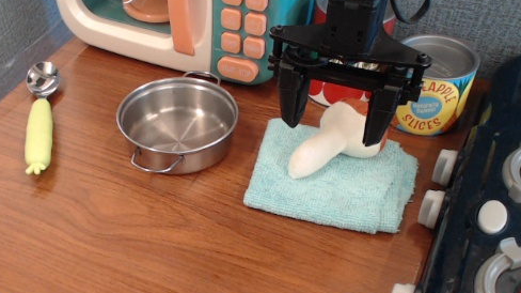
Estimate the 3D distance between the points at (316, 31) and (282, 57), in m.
0.028
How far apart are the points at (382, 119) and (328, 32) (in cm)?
6.8
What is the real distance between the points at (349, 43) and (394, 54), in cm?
3.0
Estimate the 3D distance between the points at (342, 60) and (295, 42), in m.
0.033
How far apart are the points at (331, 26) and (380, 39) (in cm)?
4.1
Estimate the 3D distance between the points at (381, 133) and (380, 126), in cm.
0.5
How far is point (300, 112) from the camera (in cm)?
46.3
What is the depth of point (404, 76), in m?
0.404
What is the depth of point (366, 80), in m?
0.417
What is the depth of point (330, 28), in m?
0.394
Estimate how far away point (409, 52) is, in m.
0.402
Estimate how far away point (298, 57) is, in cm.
42.6
